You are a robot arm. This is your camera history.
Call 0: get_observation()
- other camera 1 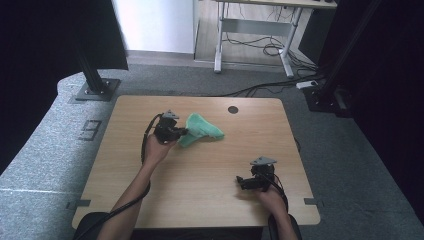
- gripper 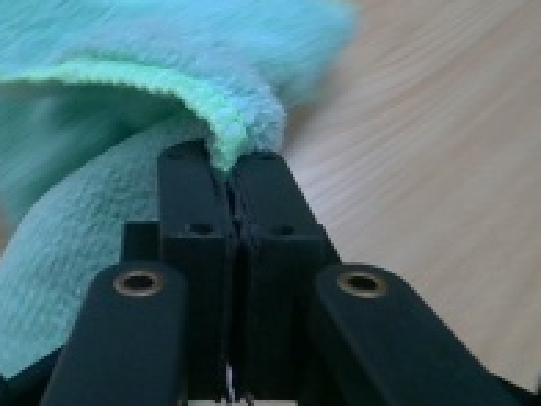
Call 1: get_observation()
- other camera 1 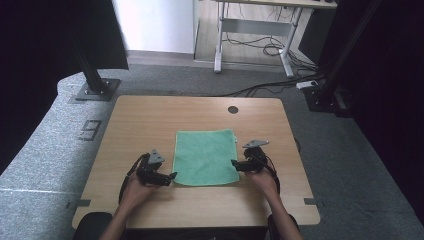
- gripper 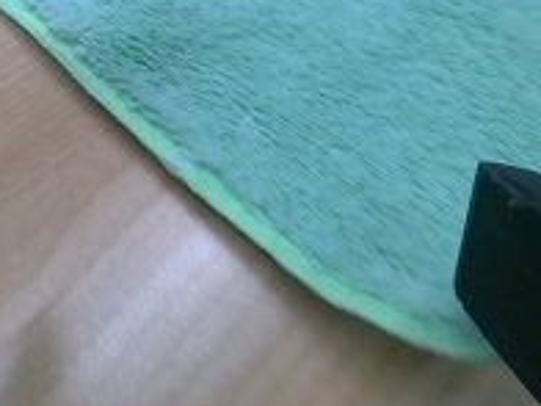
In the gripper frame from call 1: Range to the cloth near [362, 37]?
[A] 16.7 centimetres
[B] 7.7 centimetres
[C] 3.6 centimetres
[A] 16.7 centimetres
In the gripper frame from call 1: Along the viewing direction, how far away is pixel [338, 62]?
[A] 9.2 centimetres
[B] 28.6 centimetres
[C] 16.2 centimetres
[C] 16.2 centimetres
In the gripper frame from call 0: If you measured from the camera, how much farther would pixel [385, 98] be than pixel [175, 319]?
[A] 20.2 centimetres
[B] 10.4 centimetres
[A] 20.2 centimetres
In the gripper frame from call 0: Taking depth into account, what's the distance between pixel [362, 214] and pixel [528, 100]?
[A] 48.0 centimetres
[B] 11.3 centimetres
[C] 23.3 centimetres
[B] 11.3 centimetres
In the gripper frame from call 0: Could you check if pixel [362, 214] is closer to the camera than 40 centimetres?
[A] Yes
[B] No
[A] Yes
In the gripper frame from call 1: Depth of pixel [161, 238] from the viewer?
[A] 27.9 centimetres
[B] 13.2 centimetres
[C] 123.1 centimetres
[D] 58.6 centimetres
[B] 13.2 centimetres
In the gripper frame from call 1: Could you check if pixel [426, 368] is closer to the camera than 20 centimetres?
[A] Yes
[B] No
[A] Yes
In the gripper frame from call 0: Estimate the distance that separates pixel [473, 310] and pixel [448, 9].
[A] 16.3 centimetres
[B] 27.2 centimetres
[A] 16.3 centimetres
